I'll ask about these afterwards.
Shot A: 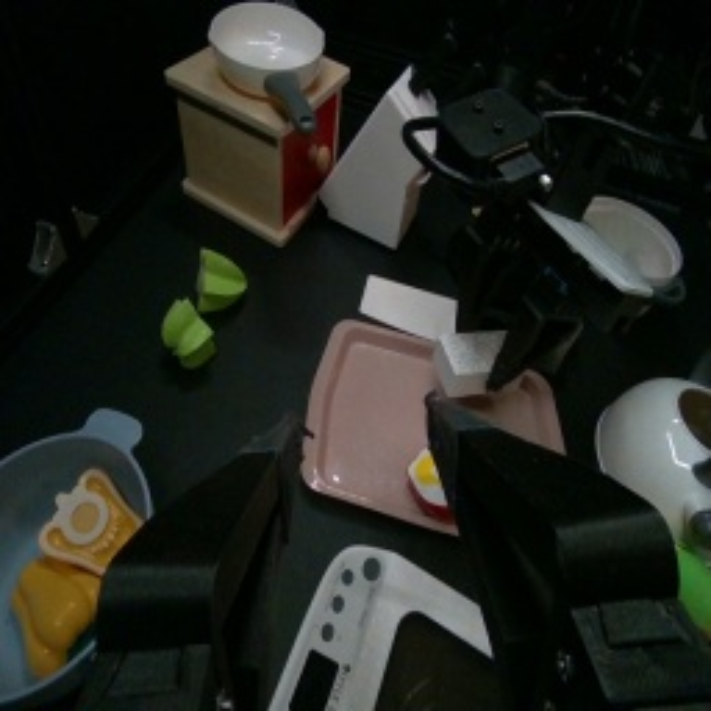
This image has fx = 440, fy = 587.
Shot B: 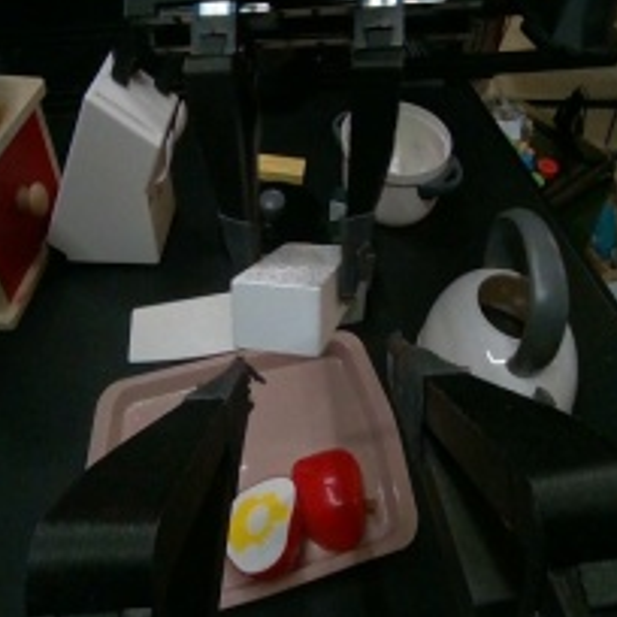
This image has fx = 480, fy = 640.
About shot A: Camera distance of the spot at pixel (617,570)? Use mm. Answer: 72
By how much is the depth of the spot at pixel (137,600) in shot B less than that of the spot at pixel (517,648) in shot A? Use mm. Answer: 30
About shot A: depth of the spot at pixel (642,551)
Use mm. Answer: 72
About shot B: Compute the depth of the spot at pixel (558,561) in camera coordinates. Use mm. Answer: 72
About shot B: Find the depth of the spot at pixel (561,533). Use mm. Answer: 71
